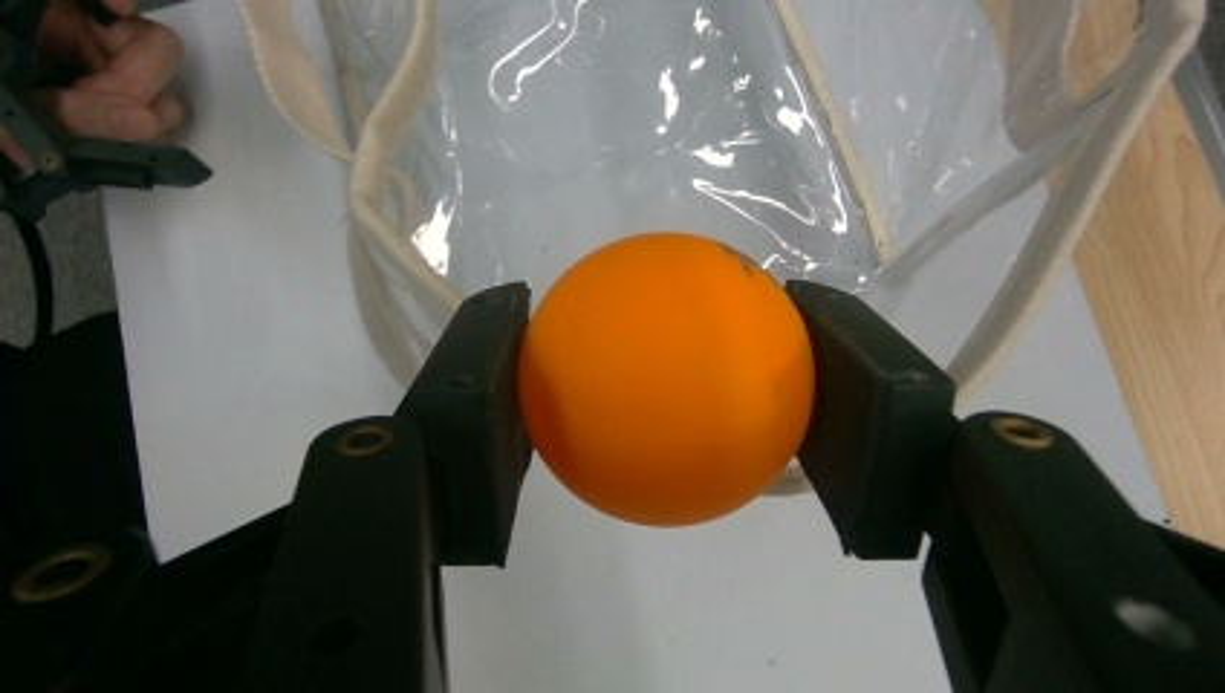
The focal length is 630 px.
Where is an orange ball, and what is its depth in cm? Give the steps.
Pixel: (668, 368)
Edge pixels: (521, 378), (813, 378)
Span in the image = 813 - 521 = 292 px
Actual span ~ 4.2 cm
Distance = focal length * actual span / span in the image = 630 * 4.2 / 292 = 9.1 cm
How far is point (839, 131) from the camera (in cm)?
32.9
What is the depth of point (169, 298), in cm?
33.8
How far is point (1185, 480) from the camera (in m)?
0.31
